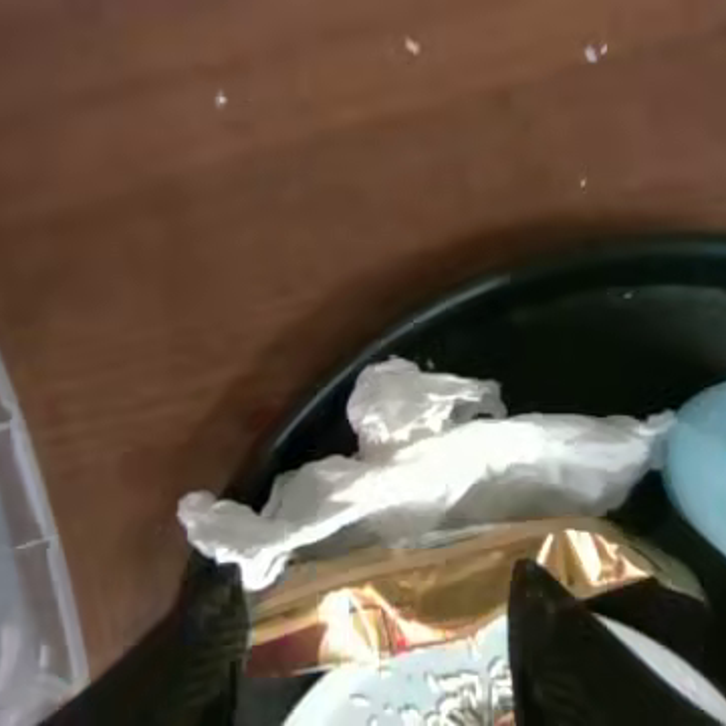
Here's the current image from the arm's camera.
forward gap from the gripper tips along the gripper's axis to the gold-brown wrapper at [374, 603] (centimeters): 7
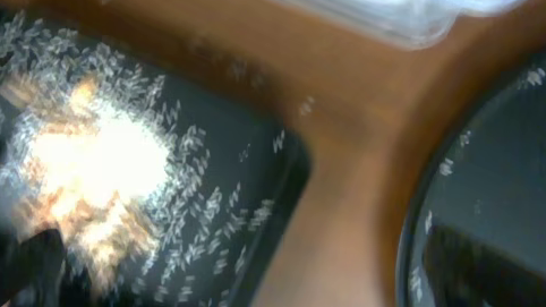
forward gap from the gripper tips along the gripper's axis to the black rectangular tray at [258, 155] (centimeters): 16
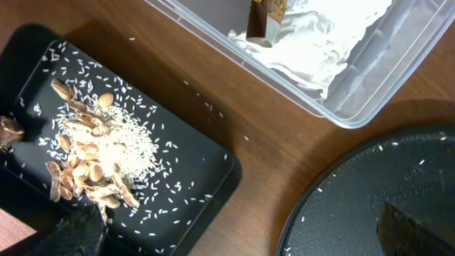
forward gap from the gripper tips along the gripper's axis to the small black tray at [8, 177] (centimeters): 19
